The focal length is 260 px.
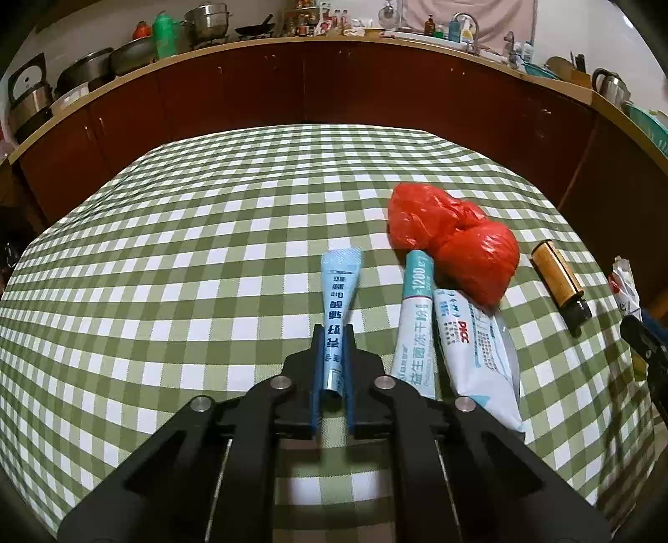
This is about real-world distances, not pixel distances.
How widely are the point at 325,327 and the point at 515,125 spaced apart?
1729 millimetres

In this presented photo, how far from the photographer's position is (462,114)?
4.031 ft

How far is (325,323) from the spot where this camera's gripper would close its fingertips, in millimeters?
17

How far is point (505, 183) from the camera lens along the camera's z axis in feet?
0.777

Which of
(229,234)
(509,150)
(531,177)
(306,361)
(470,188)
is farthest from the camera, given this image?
(509,150)

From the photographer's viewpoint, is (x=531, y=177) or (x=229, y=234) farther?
(x=531, y=177)

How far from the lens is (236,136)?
0.355 m

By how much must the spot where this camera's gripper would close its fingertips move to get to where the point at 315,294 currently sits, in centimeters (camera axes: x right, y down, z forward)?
(-1.1, -2.1, 2.0)

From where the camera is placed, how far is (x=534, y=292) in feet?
0.469

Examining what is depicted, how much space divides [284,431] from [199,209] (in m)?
0.204

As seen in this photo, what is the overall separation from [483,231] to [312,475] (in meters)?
0.149

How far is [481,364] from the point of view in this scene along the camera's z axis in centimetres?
10.5

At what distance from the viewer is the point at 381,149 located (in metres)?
0.310

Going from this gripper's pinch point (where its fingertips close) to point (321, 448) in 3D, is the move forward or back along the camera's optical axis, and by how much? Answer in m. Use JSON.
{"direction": "back", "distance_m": 0.034}

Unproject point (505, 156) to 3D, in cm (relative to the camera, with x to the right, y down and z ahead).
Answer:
(110.0, -74.2, 128.0)

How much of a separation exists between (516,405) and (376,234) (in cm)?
14.1

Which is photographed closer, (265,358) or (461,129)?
(265,358)

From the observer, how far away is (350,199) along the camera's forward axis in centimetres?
20.8

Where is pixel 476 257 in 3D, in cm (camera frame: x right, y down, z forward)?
(7.5, -0.7, 12.2)

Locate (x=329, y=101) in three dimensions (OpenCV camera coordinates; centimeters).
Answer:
(-4.1, -122.6, 158.3)

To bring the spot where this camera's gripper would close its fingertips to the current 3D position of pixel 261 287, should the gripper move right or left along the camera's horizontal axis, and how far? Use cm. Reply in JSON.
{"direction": "left", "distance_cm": 4.5}

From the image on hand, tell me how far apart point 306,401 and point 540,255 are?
19.3 cm

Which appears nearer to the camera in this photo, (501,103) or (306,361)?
(306,361)

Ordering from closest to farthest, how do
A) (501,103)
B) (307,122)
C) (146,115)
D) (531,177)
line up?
(531,177)
(146,115)
(501,103)
(307,122)

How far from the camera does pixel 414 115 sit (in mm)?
1393

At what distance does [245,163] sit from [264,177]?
6.8 cm

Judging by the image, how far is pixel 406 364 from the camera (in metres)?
0.114
